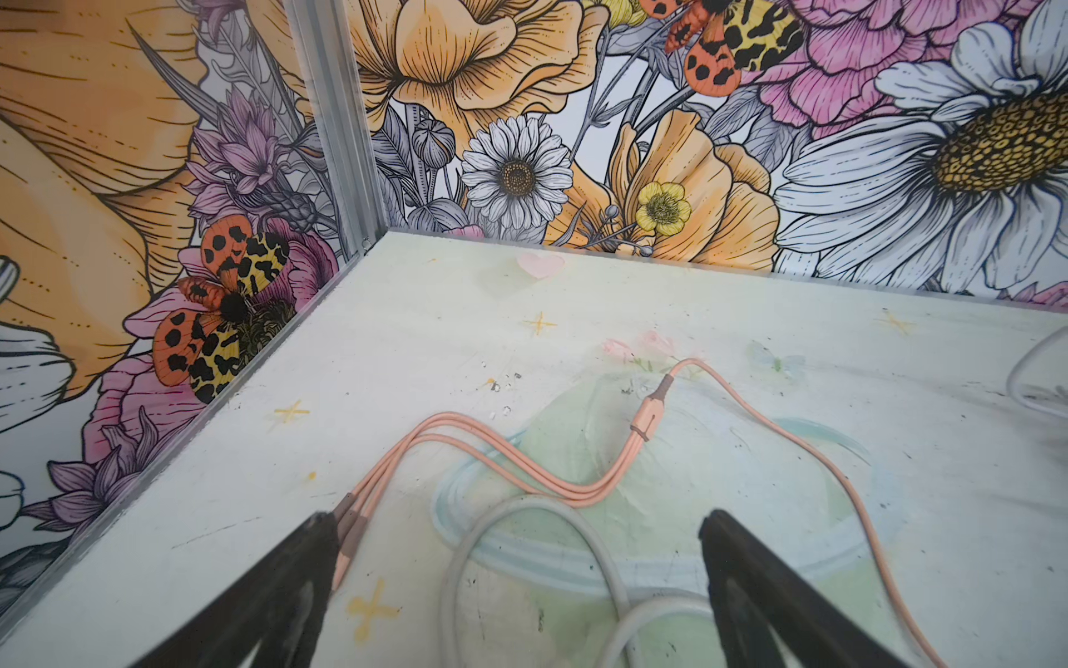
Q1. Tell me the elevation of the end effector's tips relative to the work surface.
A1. 0.110 m

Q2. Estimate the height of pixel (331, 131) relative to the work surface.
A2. 0.098 m

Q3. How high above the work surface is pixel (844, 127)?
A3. 0.129 m

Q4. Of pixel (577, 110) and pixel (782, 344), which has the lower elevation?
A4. Pixel (782, 344)

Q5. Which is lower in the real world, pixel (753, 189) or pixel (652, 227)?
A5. Pixel (652, 227)

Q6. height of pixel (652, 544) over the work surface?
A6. 0.000 m

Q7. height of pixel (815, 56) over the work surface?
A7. 0.178 m

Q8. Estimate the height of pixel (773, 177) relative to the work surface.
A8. 0.082 m

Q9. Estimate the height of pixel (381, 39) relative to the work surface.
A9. 0.174 m

